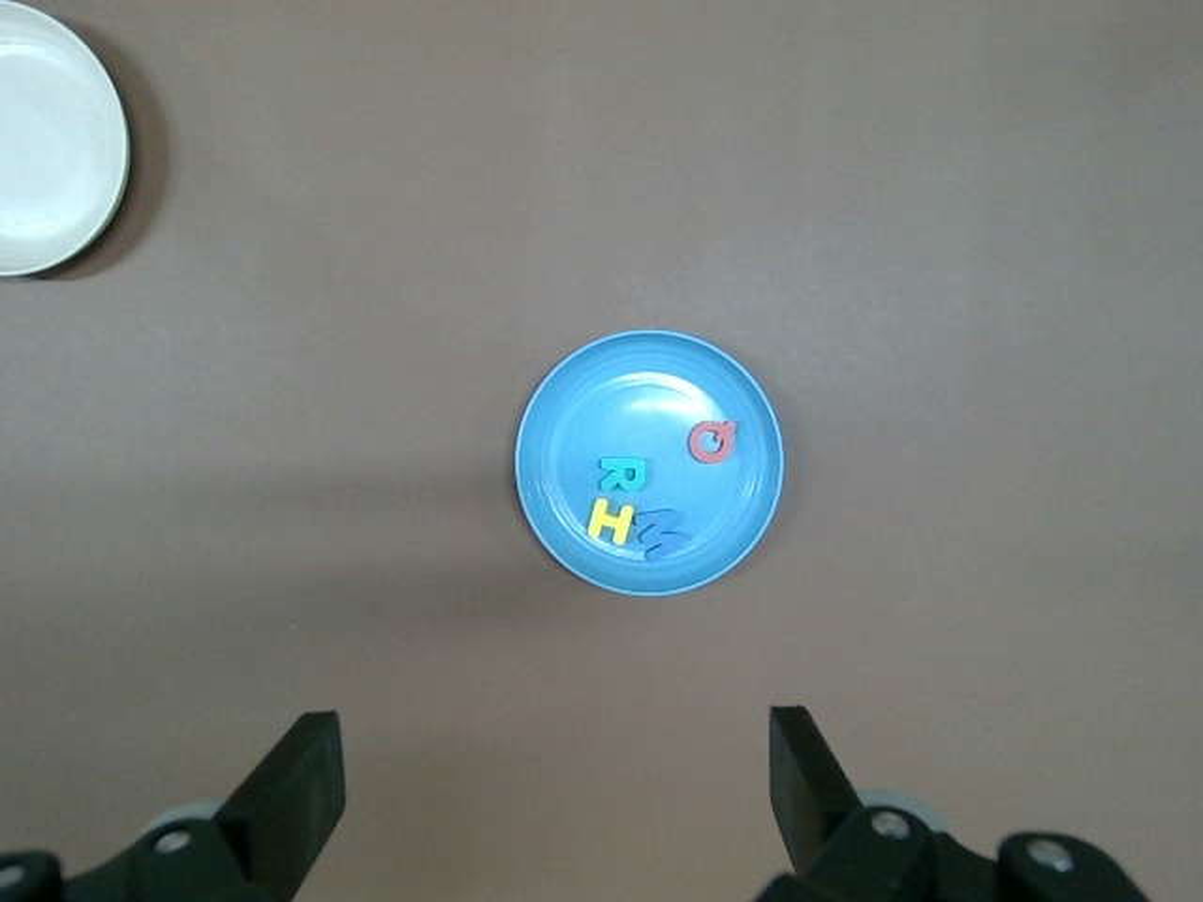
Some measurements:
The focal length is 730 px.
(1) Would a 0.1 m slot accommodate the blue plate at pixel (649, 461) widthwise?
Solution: no
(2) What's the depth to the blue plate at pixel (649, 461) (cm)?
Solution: That's 55.5 cm.
